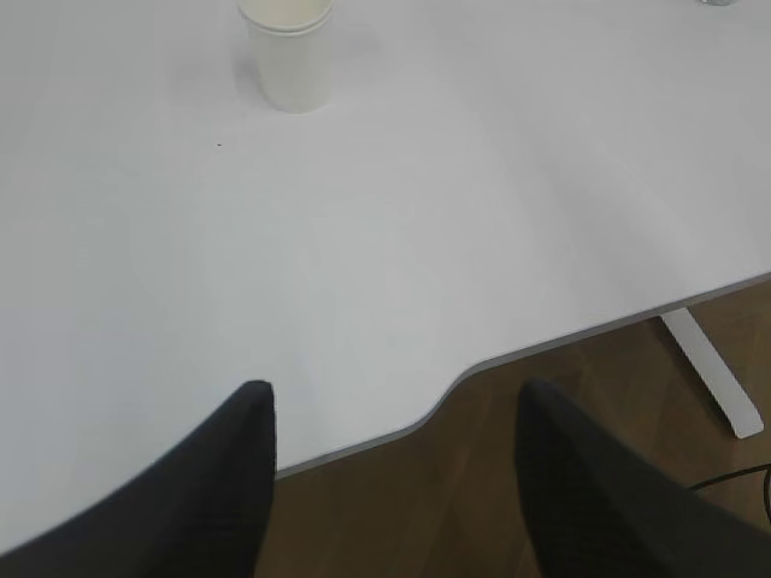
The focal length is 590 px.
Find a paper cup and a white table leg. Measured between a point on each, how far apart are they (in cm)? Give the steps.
Paper cup: pixel (290, 54), depth ~ 43.4 cm
White table leg: pixel (713, 385), depth ~ 109.4 cm
Difference in the image plane ~ 76.5 cm
Depth difference = 109.4 - 43.4 = 66.0 cm
Straight-line distance = sqrt(difference in the image plane**2 + depth difference**2) = sqrt(76.5**2 + 66.0**2) = 101.0 cm
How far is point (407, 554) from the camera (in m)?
0.927
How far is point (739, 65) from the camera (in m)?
0.526
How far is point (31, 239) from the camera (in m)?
0.406
